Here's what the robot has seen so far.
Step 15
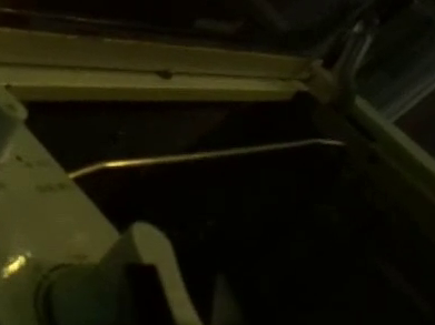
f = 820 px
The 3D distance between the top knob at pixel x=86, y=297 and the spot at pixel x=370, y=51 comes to 0.458 metres.
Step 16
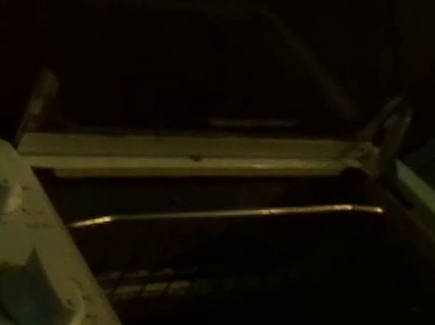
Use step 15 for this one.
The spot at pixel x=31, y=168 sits 0.215 metres from the camera.
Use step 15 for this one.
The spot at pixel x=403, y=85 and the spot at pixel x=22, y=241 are 0.466 metres apart.
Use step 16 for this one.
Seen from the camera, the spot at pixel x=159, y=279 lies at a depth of 0.552 metres.
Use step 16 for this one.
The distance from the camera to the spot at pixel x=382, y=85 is 0.615 metres.
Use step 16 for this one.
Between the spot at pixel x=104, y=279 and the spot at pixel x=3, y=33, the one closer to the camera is the spot at pixel x=3, y=33.
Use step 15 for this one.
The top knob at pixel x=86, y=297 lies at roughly 0.168 metres from the camera.
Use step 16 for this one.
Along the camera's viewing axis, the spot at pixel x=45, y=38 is 0.426 metres out.
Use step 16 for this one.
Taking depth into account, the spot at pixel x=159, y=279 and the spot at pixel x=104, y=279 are 0.043 metres apart.
